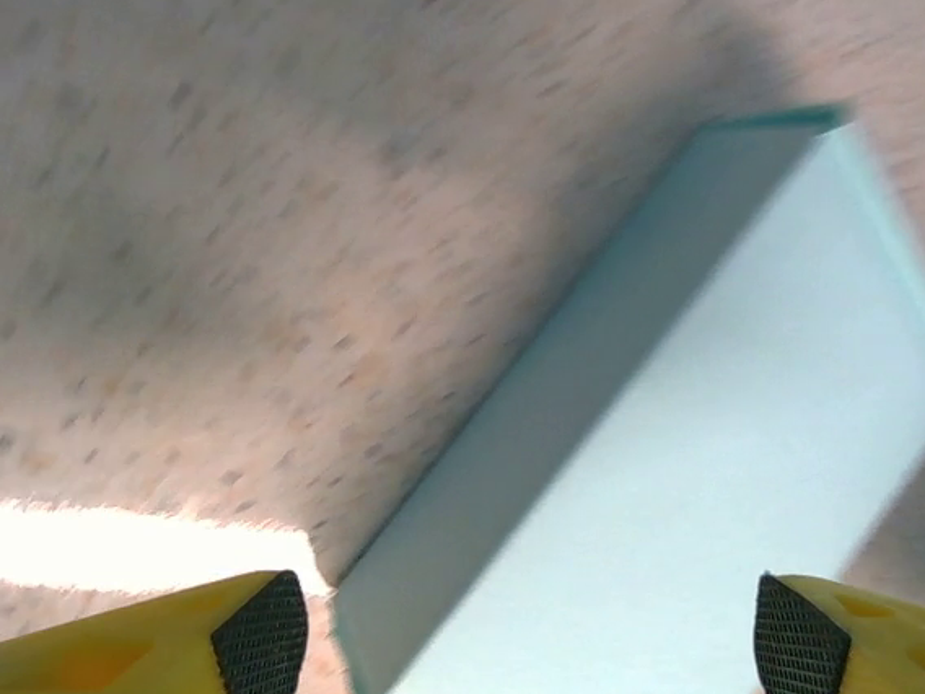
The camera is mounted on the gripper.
The box at pixel x=684, y=455: nearer than 0.03 m to the end effector's fingertips?
(1) No
(2) Yes
Answer:
1
